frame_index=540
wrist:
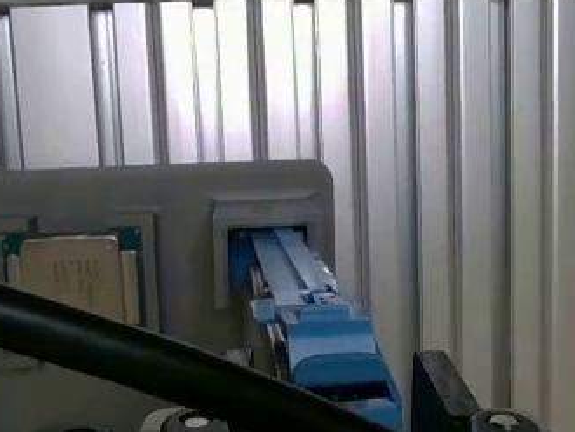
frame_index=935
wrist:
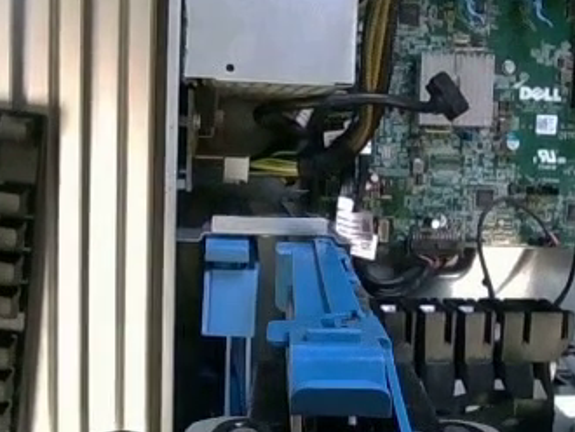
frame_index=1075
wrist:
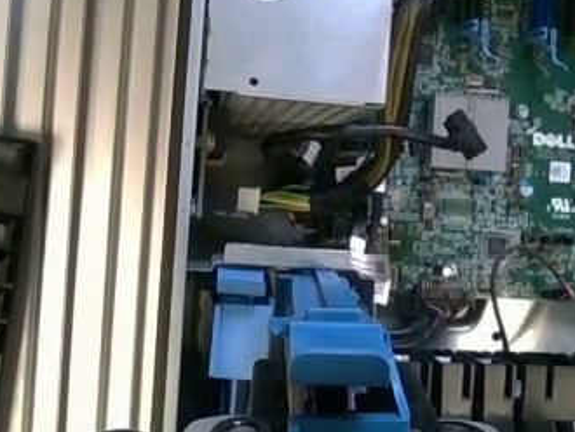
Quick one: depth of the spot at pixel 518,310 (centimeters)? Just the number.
41.0

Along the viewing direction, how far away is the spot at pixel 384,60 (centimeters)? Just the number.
23.0

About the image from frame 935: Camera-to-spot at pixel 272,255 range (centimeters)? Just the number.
26.9

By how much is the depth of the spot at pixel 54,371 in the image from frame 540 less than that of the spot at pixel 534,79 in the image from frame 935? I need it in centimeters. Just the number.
14.3

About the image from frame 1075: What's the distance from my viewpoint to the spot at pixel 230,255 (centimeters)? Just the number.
23.4

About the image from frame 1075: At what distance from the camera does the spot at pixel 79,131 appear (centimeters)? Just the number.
37.9

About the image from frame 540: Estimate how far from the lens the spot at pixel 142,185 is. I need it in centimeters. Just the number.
26.7

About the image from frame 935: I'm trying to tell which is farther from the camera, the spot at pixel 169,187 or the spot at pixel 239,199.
spot at pixel 239,199

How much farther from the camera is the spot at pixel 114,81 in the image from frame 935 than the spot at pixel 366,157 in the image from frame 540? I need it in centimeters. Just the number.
12.3

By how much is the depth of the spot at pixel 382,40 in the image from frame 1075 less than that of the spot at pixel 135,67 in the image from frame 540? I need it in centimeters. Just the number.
3.8

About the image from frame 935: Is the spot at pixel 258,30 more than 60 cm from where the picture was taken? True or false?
False.

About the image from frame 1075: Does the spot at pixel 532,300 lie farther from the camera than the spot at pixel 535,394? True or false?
True.

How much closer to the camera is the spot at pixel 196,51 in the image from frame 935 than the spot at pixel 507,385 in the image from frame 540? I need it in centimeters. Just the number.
5.6

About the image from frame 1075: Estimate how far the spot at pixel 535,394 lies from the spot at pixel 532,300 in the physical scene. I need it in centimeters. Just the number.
9.0

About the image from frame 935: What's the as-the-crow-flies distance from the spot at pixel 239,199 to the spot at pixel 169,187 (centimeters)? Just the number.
6.1

